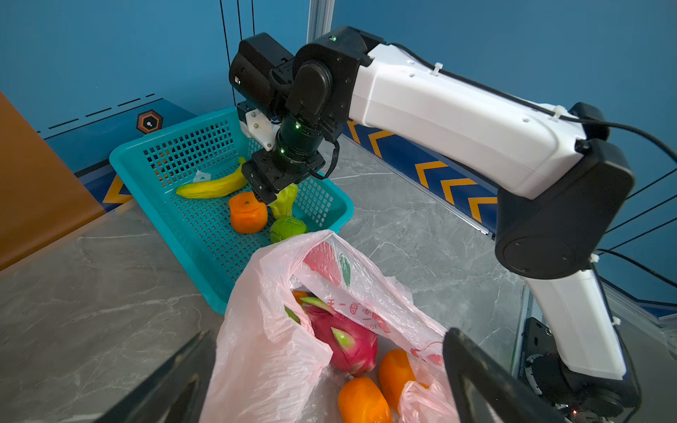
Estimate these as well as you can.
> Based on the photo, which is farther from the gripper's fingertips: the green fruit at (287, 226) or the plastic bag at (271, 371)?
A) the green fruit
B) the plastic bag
A
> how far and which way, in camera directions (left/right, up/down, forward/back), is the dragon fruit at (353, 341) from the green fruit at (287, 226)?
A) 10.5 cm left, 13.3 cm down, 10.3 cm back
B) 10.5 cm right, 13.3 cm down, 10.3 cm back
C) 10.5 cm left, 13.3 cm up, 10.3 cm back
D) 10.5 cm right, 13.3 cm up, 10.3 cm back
B
